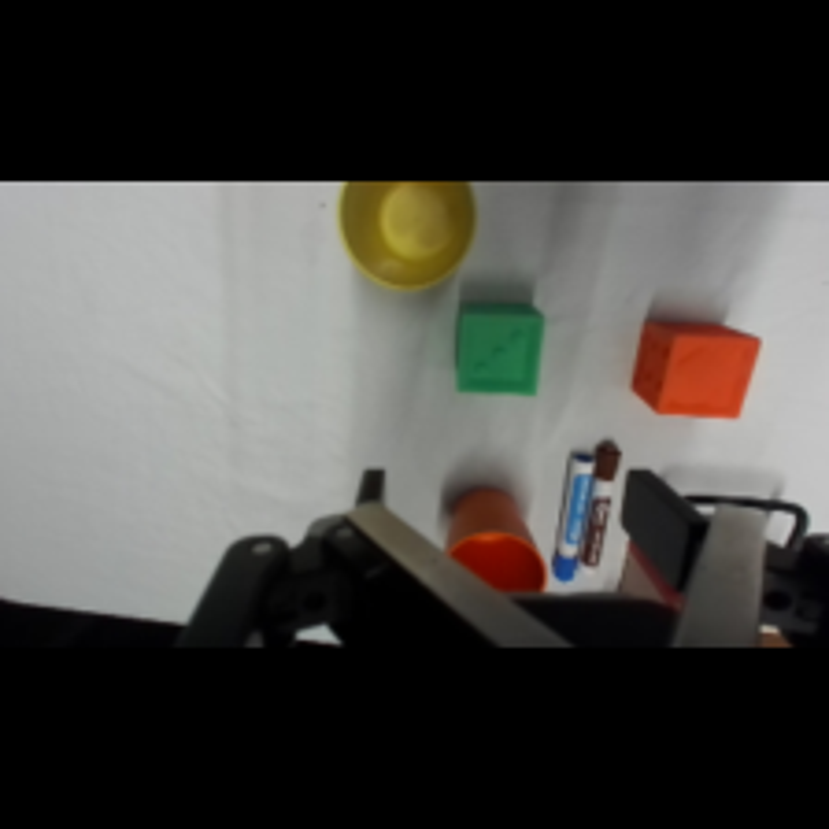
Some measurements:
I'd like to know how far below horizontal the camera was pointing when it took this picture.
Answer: 70 deg
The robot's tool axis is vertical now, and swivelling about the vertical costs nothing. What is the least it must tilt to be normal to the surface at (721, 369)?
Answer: 1 deg
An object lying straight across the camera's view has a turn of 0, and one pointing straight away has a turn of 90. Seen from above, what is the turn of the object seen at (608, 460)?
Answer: 88 deg
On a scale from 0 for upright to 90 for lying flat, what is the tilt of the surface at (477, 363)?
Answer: 88 deg
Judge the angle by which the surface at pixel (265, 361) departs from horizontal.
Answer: 0 deg
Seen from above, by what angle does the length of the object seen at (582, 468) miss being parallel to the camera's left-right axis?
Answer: 87 deg
